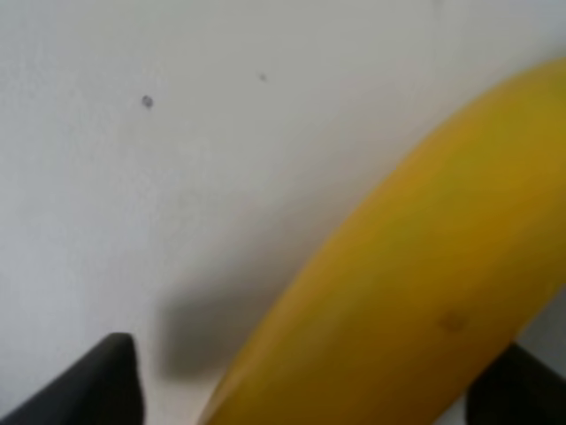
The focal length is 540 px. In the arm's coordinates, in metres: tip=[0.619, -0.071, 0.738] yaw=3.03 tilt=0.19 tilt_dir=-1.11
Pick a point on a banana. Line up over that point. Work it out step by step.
Banana: pixel (398, 293)
Where the gripper would land: (296, 347)
Gap right in the picture ≈ 0.020 m
Gap up in the picture ≈ 0.020 m
Picture right, in the arm's axes = (cos(yaw), sin(yaw)) = (cos(3.03), sin(3.03)) = (-0.994, 0.111)
Picture up, in the arm's axes = (-sin(yaw), cos(yaw)) = (-0.111, -0.994)
Move = gap right × picture right + gap up × picture up = 0.020 × (-0.994, 0.111) + 0.020 × (-0.111, -0.994) = (-0.022, -0.018) m
New position = tip + move = (0.619, -0.071) + (-0.022, -0.018) = (0.597, -0.089) m
Distance to move = √((-0.022)² + (-0.018)²) = 0.028 m
Lined up already (within 0.02 m)? 0.028 ≥ 0.02, so no
